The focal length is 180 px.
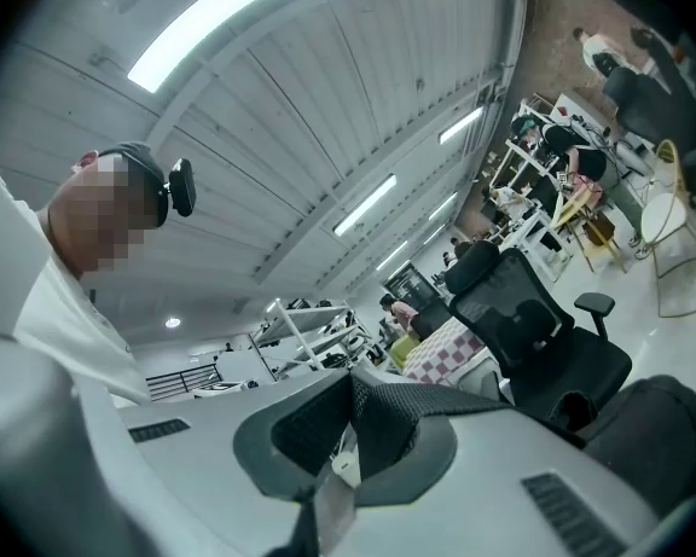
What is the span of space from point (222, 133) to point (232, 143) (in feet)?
0.395

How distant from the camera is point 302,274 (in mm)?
3677

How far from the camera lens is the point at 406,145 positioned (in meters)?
2.241

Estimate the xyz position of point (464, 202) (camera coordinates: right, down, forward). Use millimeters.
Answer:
(3934, -2576, 5325)

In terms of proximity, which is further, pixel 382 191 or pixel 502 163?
pixel 502 163

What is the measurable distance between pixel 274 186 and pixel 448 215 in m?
5.416

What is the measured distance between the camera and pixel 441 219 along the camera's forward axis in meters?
5.179

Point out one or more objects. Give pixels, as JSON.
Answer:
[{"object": "mesh strap", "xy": [417, 398]}]

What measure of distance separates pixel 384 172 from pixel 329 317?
8.628 ft

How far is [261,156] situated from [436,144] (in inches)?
128.99

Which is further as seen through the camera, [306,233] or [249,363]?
[249,363]

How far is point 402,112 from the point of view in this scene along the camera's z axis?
1904mm

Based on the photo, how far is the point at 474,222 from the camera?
519.6cm

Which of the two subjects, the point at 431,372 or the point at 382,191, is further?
the point at 382,191

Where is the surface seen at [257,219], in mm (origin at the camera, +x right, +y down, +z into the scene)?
(-1059, -696, 1984)

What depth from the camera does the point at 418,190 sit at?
12.671 feet

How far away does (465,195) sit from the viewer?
5.204m

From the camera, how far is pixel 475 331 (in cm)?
89.8
